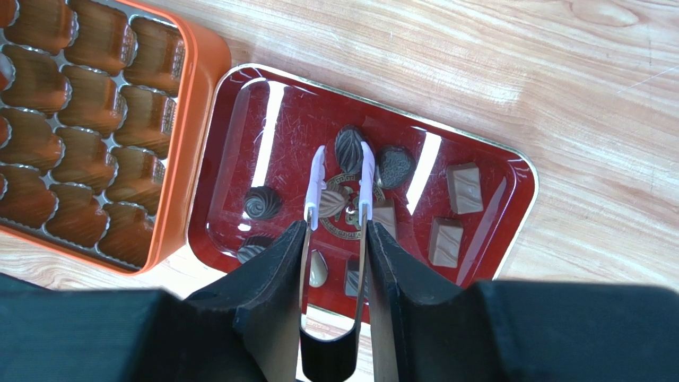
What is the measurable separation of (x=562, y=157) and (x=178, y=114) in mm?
268

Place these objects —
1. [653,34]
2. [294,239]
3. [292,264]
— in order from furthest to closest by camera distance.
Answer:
[653,34] > [294,239] > [292,264]

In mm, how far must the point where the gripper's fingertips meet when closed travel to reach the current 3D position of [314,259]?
137

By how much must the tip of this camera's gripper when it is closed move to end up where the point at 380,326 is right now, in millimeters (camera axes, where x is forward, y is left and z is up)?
(-68, -11, -15)

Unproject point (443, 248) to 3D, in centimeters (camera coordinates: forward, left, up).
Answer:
(25.7, -8.1, -4.4)

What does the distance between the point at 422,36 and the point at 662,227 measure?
8.91 inches

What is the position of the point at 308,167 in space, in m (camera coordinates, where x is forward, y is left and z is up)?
(0.270, 0.021, 0.018)

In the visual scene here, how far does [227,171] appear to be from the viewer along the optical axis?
0.914ft

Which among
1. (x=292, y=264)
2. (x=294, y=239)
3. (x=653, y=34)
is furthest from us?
(x=653, y=34)

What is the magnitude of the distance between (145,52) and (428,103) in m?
0.199

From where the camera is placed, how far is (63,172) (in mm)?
249

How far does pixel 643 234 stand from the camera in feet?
0.832

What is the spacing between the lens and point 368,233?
12.2 centimetres

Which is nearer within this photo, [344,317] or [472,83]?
[472,83]

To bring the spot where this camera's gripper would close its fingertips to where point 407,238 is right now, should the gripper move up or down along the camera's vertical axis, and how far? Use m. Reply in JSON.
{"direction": "down", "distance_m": 0.022}

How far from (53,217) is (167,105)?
0.397 feet

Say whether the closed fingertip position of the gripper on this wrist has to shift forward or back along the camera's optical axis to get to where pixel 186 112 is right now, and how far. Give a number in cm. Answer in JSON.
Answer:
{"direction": "forward", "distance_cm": 7.0}

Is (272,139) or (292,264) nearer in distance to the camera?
(292,264)

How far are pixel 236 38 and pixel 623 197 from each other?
1.017 feet

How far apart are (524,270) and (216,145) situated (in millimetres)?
262

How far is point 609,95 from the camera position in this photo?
0.235 meters

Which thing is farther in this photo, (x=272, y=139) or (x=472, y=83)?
(x=272, y=139)

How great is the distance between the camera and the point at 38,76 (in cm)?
24.9

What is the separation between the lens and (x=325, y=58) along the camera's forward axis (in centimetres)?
25.1

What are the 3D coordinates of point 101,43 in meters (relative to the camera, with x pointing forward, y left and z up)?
(0.238, 0.164, 0.103)

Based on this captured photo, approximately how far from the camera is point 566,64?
234 mm

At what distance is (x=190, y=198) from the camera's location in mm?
263
